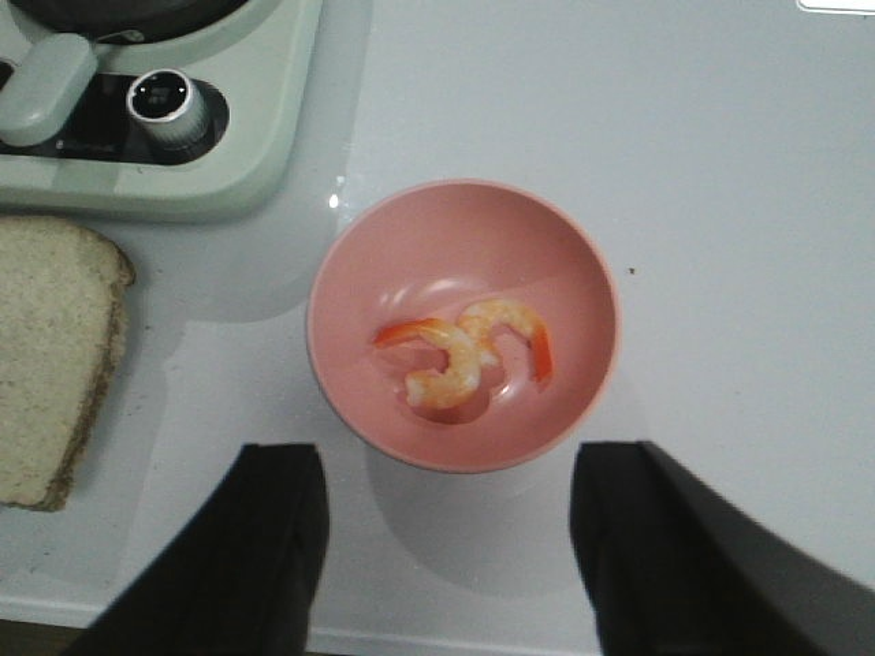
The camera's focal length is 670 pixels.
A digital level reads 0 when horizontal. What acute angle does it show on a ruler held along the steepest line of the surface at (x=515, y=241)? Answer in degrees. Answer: 62
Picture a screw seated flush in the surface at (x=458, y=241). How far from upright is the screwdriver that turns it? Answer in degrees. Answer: 60
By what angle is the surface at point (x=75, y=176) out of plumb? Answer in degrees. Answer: 83
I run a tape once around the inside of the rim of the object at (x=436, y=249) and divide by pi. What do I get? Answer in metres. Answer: 0.13
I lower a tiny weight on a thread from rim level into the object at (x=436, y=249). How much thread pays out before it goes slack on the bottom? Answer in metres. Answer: 0.05
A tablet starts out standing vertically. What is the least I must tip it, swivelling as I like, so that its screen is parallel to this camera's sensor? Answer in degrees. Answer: 69
